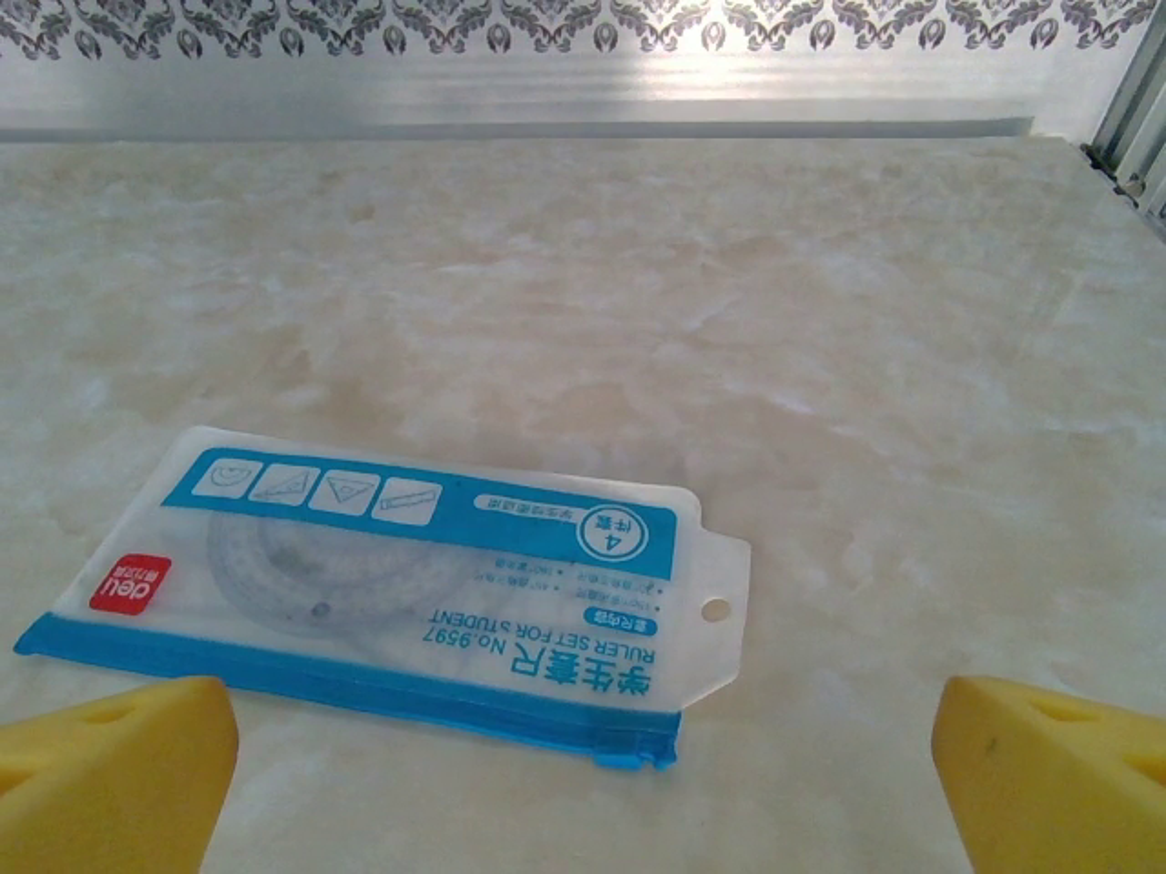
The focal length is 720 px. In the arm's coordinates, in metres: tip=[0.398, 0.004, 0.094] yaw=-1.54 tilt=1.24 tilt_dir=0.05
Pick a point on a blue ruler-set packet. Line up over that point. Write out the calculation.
Blue ruler-set packet: at (421, 583)
Spot straight below the gripper: below the image
Error right in the image ≈ -0.049 m
Error up in the image ≈ 0.073 m
Image right, in the arm's axes = (cos(yaw), sin(yaw)) = (cos(-1.54), sin(-1.54)) = (0.031, -1.000)
Image up, in the arm's axes = (-sin(yaw), cos(yaw)) = (1.000, 0.031)
Move = error right × image right + error up × image up = -0.049 × (0.031, -1.000) + 0.073 × (1.000, 0.031) = (0.071, 0.051) m
New position = tip + move = (0.398, 0.004) + (0.071, 0.051) = (0.469, 0.055) m
Length of the move = √(0.071² + 0.051²) = 0.087 m
Lined up to begin with (within 0.02 m)? 0.087 ≥ 0.02, so no
